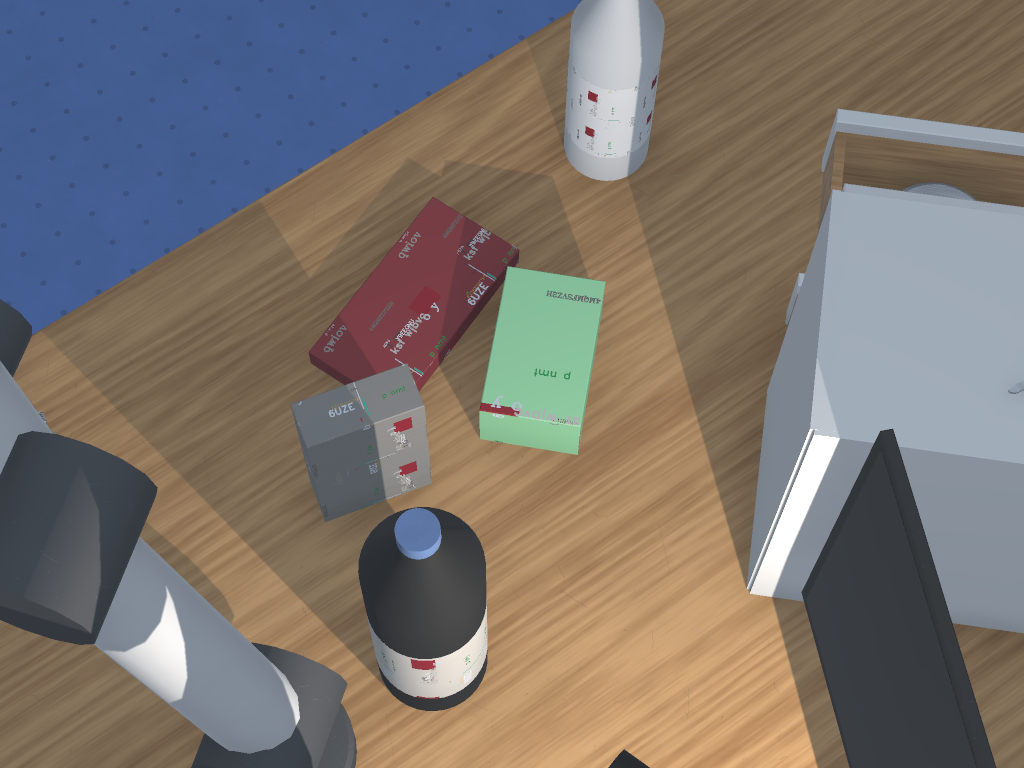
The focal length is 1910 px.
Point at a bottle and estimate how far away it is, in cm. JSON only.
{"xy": [426, 606], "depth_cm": 128.5}
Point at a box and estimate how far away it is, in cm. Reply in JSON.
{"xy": [541, 360], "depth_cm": 156.3}
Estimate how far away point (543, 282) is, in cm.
159.2
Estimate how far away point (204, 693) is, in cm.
125.0
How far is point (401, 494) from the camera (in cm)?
158.3
